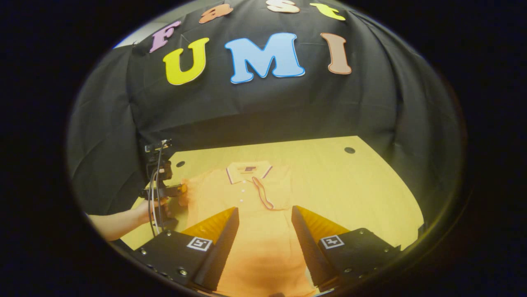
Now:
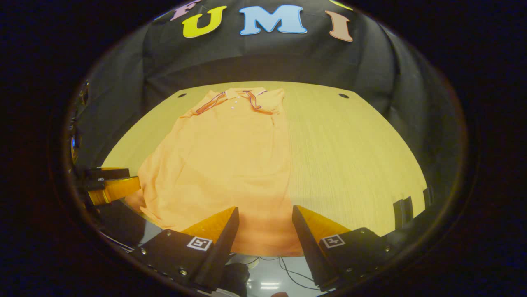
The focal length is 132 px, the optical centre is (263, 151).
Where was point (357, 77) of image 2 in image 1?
[359, 118]
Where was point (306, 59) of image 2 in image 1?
[307, 111]
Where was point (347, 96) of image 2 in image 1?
[352, 150]
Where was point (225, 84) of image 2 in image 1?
[225, 150]
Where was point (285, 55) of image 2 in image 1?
[285, 110]
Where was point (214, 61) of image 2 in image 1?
[207, 120]
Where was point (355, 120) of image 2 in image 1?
[365, 189]
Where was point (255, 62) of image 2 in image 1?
[253, 120]
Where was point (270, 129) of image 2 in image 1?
[286, 232]
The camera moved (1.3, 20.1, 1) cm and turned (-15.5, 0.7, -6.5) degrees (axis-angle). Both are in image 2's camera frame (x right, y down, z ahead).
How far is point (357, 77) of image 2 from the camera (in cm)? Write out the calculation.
Match in image 1: (359, 118)
Lens distortion: too large to triangulate
Estimated depth ≈ 51.3 cm
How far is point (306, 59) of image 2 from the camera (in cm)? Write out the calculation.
Match in image 1: (307, 111)
Lens distortion: too large to triangulate
Estimated depth ≈ 50.6 cm
